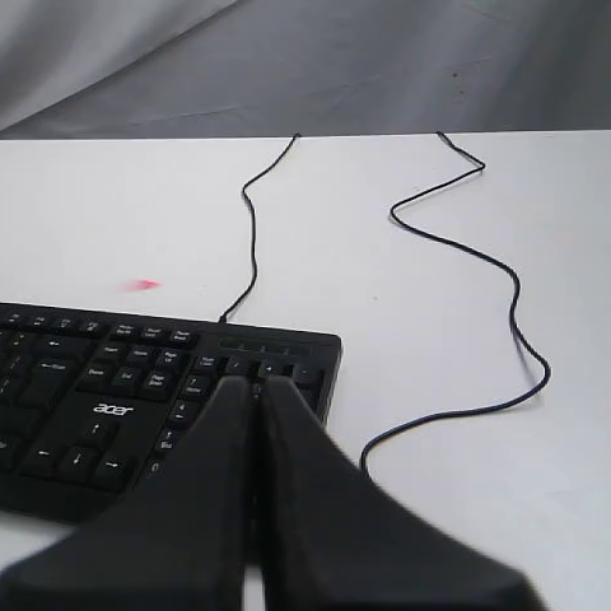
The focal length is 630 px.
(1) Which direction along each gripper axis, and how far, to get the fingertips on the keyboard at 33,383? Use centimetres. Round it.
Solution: left: 12 centimeters; down: 11 centimeters; forward: 22 centimeters
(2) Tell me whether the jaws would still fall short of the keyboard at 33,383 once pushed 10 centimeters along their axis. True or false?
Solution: true
